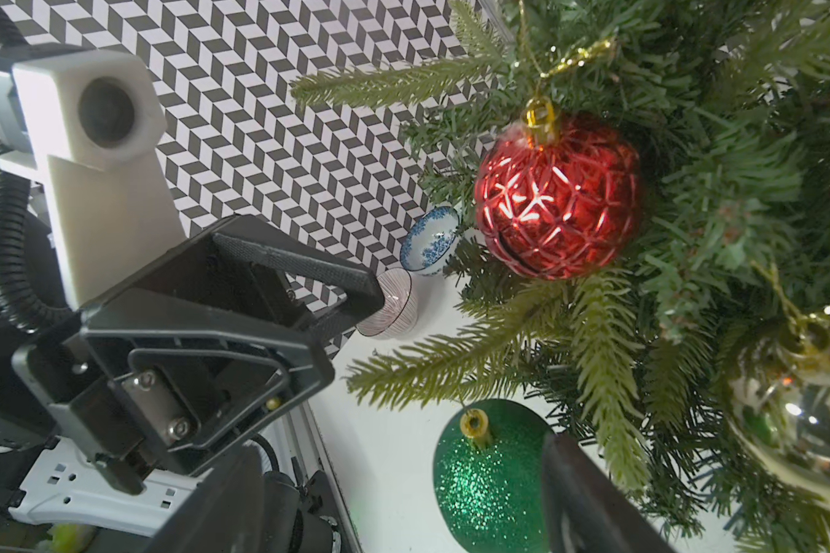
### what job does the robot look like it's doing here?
It seems to be decorating a Christmas tree with ornaments.

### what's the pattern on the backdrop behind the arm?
Black and white zigzag herringbone

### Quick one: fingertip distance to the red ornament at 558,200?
roughly 3 inches

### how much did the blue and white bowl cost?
Can't tell from the photo

